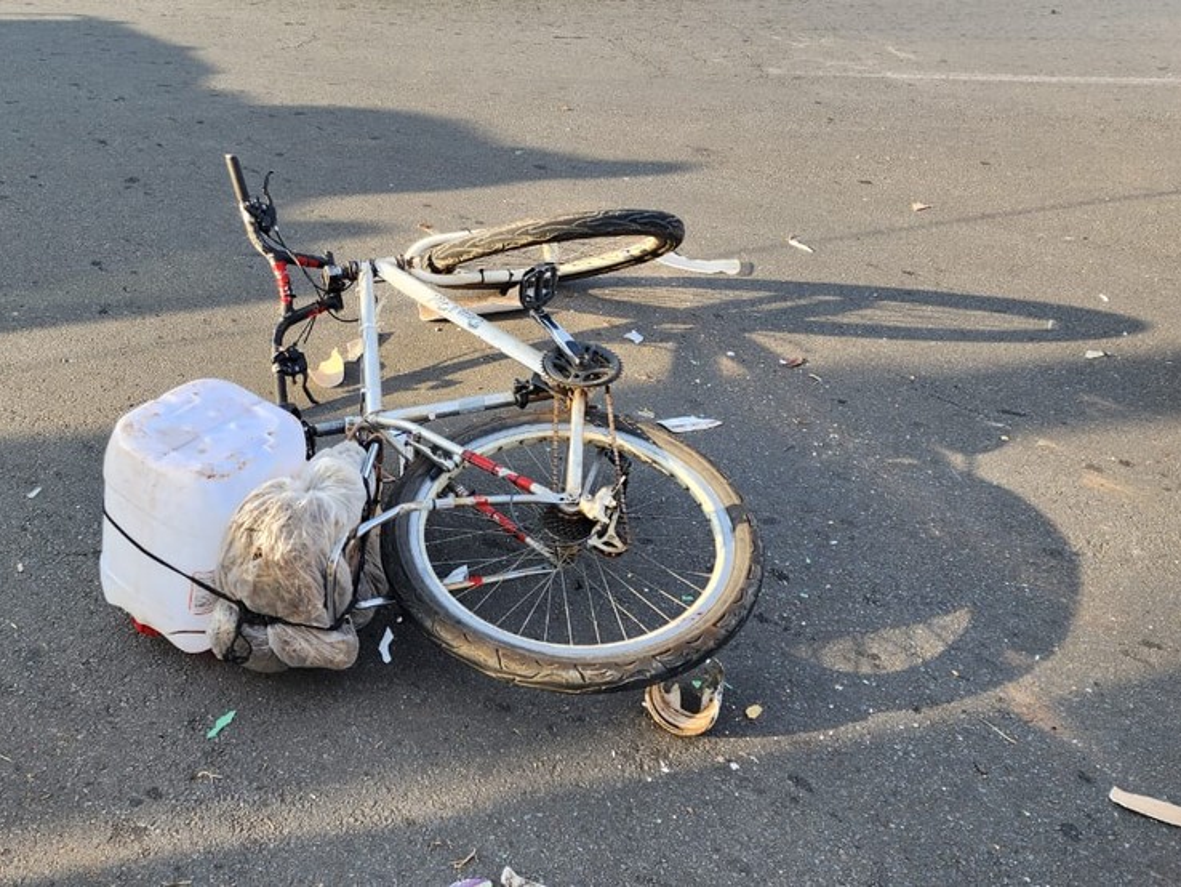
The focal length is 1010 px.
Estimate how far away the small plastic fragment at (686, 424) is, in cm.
401.2
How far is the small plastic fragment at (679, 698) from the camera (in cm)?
271.7
